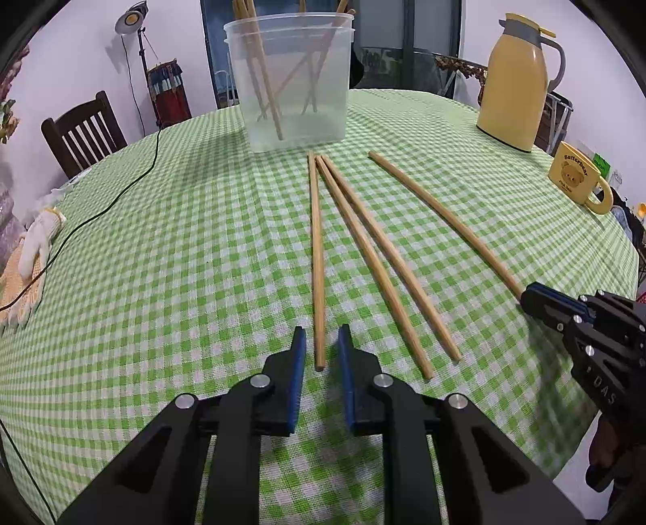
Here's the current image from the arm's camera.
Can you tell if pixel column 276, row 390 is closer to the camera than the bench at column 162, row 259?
yes
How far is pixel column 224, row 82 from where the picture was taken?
The camera is separated from pixel column 224, row 82 by 80.9 inches.
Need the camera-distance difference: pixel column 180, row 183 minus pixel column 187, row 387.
Seen from the camera, pixel column 180, row 183 lies further off than pixel column 187, row 387 by about 5.4 inches.
